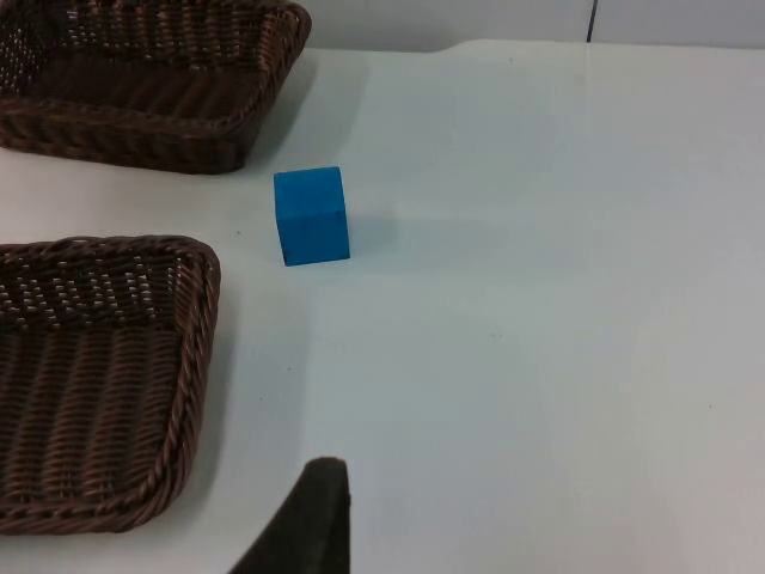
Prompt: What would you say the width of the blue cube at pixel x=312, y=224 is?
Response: 4.8 cm

